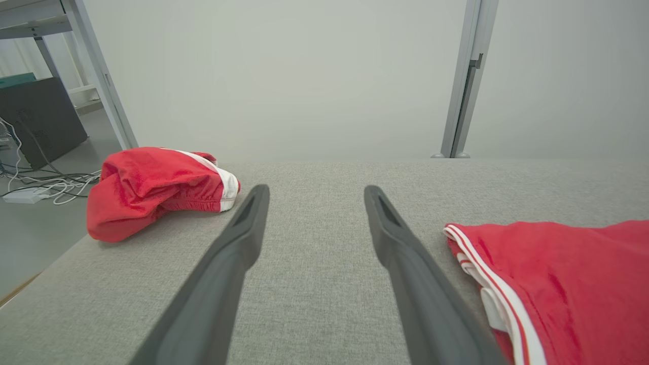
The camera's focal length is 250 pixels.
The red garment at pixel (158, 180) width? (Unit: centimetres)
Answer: 8.4 centimetres.
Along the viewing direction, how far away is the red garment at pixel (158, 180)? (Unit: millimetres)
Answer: 262 millimetres.
